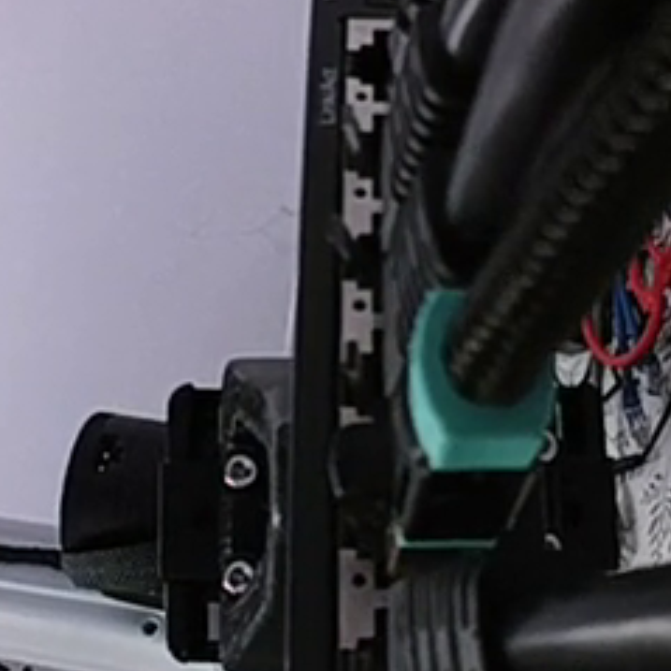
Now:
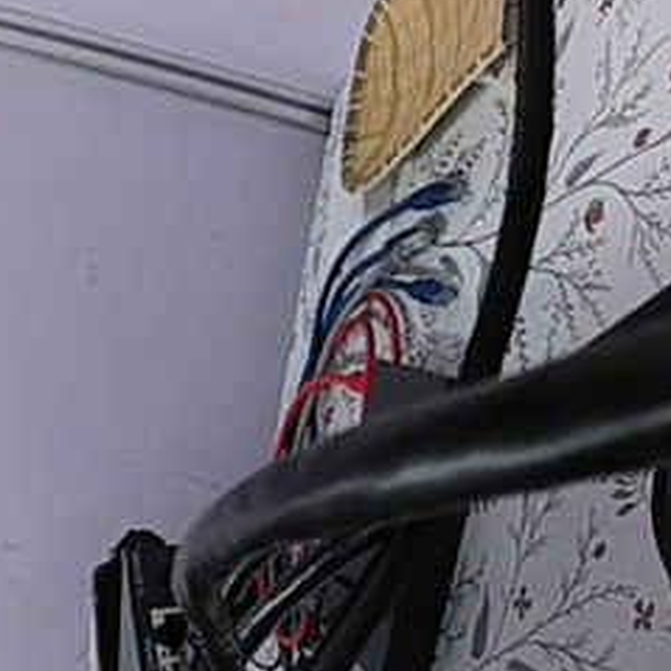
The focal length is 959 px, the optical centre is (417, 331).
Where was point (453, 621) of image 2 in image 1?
out of view
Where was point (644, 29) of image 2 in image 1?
out of view
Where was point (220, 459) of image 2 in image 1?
hidden
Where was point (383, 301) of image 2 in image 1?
out of view
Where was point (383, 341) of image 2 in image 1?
out of view
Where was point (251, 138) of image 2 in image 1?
out of view
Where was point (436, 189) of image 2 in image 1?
out of view
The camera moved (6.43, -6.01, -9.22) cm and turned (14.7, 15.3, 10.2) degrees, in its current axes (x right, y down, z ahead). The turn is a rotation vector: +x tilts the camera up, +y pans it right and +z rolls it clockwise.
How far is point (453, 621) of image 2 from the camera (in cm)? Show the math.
Same point in image 1: out of view, so can't triangulate
Depth by eye ≈ 44.9 cm
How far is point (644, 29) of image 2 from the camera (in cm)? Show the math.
Same point in image 1: out of view, so can't triangulate
Depth by eye ≈ 40.6 cm
